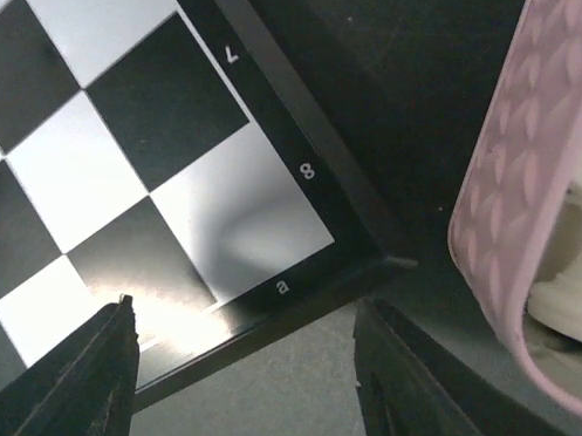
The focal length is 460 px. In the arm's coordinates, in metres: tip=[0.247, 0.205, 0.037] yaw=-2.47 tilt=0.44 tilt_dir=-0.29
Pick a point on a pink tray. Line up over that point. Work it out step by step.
Pink tray: at (559, 60)
Where the gripper would land: (263, 298)
Error right in the image: about 0.051 m
Error up in the image: about 0.051 m
Image right, in the arm's axes = (cos(yaw), sin(yaw)) = (cos(-2.47), sin(-2.47)) = (-0.783, -0.622)
Image up, in the arm's axes = (-sin(yaw), cos(yaw)) = (0.622, -0.783)
Move = error right * image right + error up * image up = 0.051 * (-0.783, -0.622) + 0.051 * (0.622, -0.783) = (-0.008, -0.072) m
Target = tip + move = (0.247, 0.205) + (-0.008, -0.072) = (0.239, 0.133) m
Distance to move = sqrt((-0.008)^2 + (-0.072)^2) = 0.072 m
Lined up already (within 0.02 m)? 0.072 >= 0.02, so no
